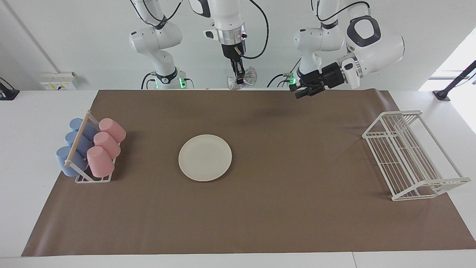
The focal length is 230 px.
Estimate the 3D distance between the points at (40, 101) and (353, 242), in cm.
156.4
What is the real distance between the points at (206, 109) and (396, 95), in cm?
103.2
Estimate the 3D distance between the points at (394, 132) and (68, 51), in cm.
213.7
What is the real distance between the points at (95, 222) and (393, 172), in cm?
119.2
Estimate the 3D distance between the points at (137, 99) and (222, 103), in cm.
44.4
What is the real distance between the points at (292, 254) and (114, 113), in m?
1.013
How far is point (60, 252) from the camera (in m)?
0.775
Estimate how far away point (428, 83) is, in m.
2.098
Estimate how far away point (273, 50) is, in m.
1.777
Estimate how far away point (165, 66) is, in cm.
122.2
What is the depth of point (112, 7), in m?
1.469
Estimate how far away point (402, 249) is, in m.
0.804
